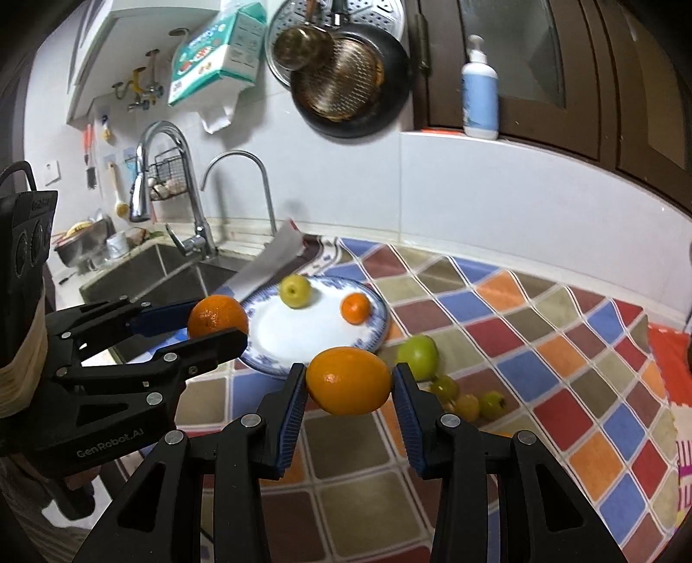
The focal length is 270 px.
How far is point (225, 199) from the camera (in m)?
0.64
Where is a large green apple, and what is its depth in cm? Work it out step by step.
Location: (419, 351)
Opposite edges: (405, 341), (436, 370)
Apparent size = sqrt((436 - 405)^2 + (370 - 341)^2) = 42 px
Real size: about 4.4 cm
Depth = focal length * real size / apparent size = 270 * 4.4 / 42 = 28.3 cm
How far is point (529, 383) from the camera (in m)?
0.25
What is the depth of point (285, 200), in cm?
55.7
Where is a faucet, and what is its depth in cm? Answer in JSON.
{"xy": [203, 241], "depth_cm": 60.7}
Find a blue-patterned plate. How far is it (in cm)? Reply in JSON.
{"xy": [284, 337], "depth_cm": 34.5}
